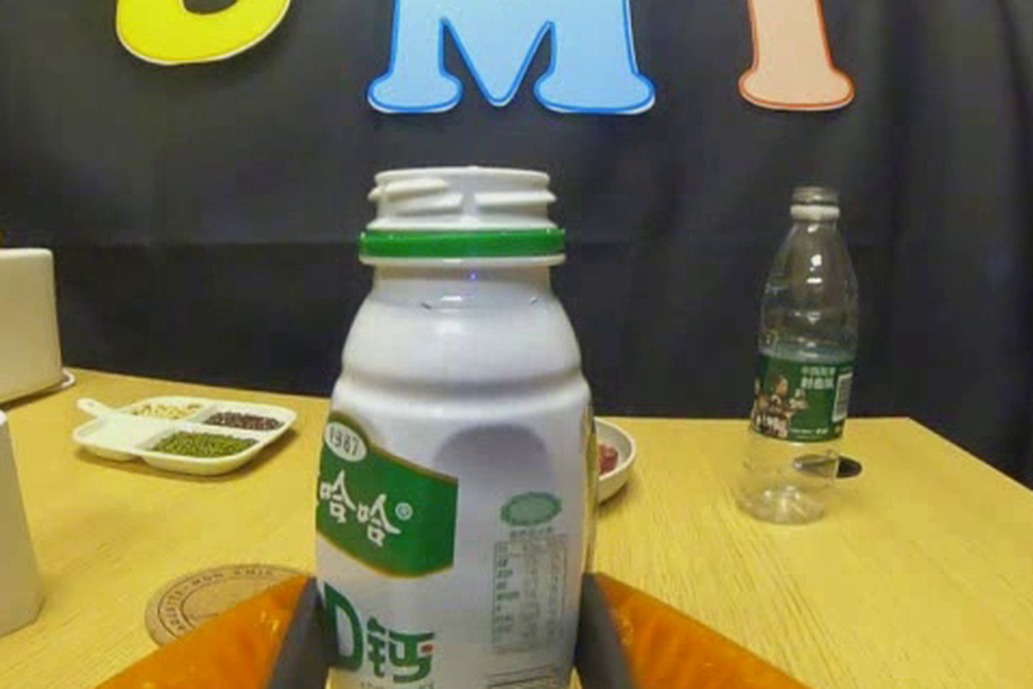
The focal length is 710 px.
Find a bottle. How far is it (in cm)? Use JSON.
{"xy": [457, 446], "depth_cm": 10.8}
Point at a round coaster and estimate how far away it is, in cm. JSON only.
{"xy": [208, 590], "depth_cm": 29.3}
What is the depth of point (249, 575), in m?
0.31
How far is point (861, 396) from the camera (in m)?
0.85
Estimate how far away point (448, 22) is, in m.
0.86
